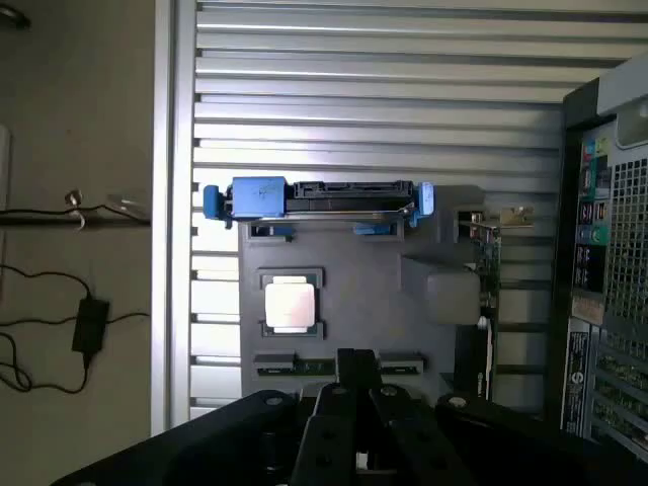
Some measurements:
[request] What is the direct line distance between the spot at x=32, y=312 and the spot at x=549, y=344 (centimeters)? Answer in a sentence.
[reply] The distance is about 140.3 cm.
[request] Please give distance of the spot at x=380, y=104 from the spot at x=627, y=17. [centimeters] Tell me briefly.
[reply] Looks like 23.0 cm.
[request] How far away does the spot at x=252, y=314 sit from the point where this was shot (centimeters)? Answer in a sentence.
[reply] It's 35.7 cm away.
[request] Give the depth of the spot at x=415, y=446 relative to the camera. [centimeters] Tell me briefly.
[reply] Roughly 8.1 cm.
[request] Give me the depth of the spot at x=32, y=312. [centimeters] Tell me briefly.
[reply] 121.7 cm.
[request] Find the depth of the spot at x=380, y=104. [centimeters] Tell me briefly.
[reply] Estimated at 35.6 cm.
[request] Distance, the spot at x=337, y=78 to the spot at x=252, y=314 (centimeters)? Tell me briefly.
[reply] 22.5 cm or so.
